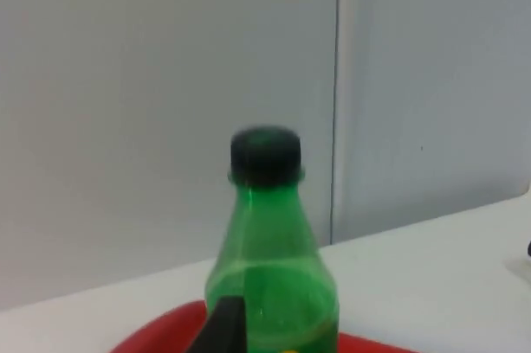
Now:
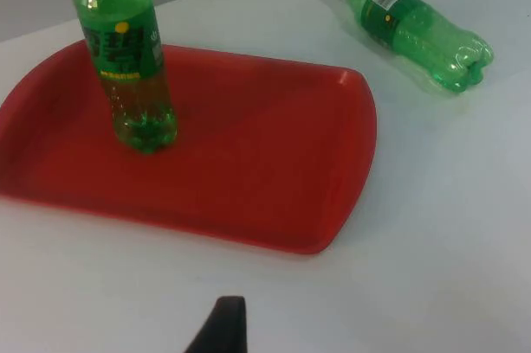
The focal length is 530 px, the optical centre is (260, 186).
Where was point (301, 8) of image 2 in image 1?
[484, 278]
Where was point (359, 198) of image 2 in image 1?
out of view
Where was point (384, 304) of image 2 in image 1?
out of view
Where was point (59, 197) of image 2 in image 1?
out of view
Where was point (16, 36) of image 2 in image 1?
[97, 289]
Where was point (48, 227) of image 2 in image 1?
out of view
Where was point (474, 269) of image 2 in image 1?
out of view
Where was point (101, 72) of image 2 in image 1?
out of view
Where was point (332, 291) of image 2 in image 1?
out of view
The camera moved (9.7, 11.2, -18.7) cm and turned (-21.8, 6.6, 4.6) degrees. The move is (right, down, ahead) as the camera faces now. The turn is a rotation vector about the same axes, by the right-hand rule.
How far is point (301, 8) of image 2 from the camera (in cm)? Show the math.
Match in image 1: (484, 278)
Lens distortion: small
Corrected for the turn = (484, 278) rotated by (21.8, -6.6, -4.6) degrees = (415, 59)
Parallax in x = 415 - 301 = 114 px
Pixels from centre = 415 - 260 = 155 px
Depth = (focal length * move right - pixels from centre * move ahead) / parallax = (530 * 9.7 - 155 * (-18.7)) / 114 = (5141 - (-2898.5)) / 114 = 8039.5 / 114 = 70.5 cm
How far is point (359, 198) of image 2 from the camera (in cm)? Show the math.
Match in image 1: out of view, so can't triangulate
Depth ≈ 50.2 cm
